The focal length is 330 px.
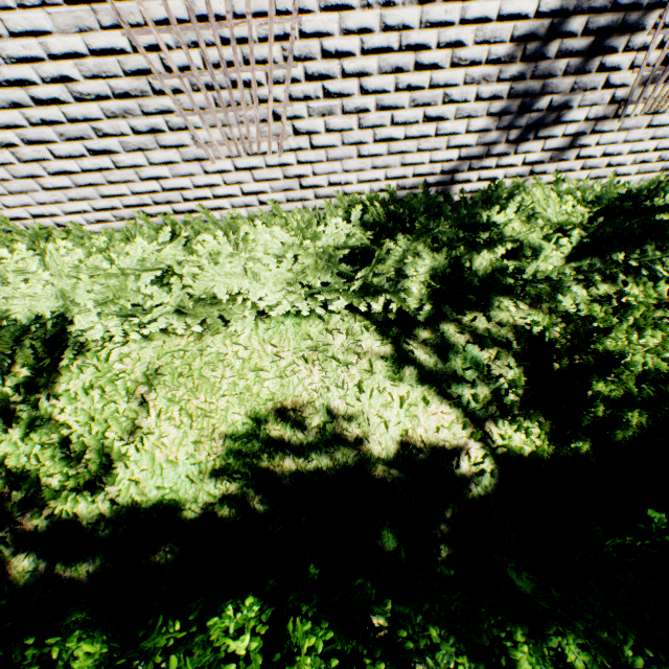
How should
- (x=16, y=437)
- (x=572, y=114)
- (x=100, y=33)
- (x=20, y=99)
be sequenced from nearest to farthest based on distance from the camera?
(x=100, y=33) < (x=20, y=99) < (x=572, y=114) < (x=16, y=437)

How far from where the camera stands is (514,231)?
9.86ft

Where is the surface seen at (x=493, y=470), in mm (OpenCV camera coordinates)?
(1392, 1192, 2922)

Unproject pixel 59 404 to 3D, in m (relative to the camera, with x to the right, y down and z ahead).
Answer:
(-2.54, 0.64, 3.09)

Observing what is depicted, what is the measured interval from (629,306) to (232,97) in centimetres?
403

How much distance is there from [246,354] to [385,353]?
1351mm

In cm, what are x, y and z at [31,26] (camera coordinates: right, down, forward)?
(-172, -175, 191)

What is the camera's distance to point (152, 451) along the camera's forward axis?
308 centimetres

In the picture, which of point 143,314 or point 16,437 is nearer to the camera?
point 143,314

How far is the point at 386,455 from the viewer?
9.81ft

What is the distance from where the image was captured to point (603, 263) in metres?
3.04

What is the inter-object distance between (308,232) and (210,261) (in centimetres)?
83

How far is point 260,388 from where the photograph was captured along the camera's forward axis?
3.12 meters

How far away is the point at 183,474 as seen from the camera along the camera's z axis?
308 centimetres

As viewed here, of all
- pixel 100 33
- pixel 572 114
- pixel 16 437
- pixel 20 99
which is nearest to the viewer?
pixel 100 33

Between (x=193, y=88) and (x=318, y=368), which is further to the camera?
(x=318, y=368)

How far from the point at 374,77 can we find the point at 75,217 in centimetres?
273

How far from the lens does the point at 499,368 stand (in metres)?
3.05

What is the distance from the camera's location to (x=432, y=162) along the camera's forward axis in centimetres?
294

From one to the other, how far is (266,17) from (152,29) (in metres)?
0.67

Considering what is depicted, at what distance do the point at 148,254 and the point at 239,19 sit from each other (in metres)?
1.70

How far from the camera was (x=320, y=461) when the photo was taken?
305 centimetres

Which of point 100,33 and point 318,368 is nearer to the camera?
point 100,33
